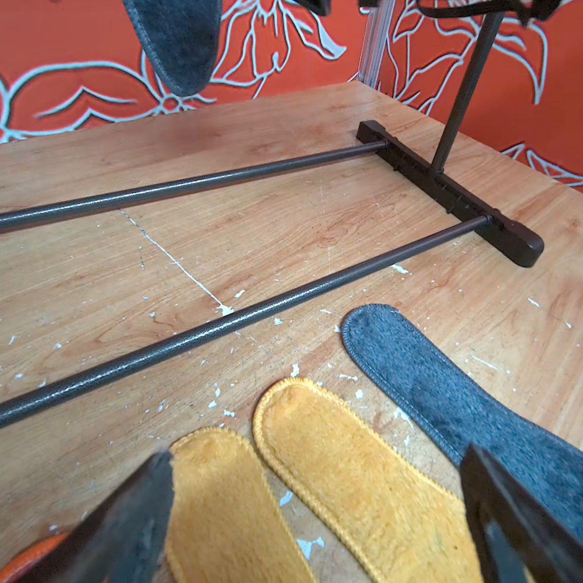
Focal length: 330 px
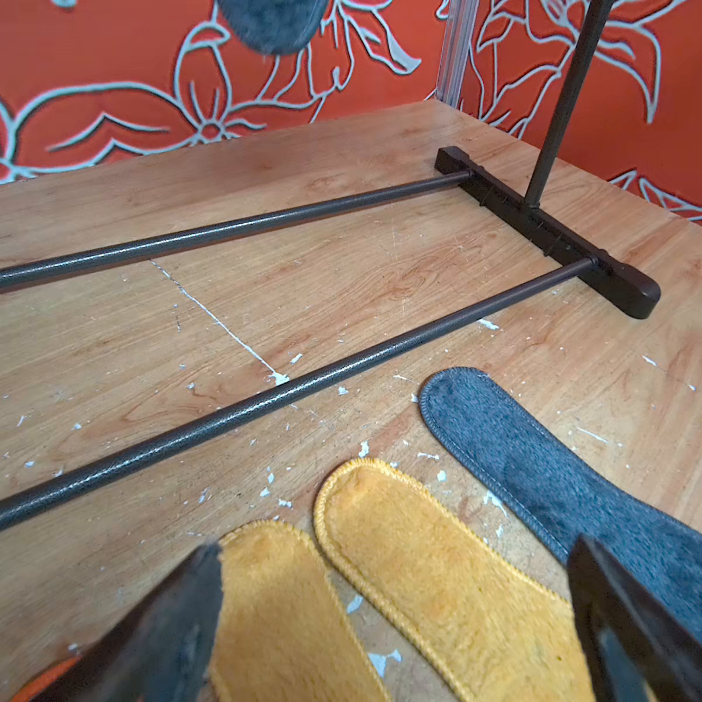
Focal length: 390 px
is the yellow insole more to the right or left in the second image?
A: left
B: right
B

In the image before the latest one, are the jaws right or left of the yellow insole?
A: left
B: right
A

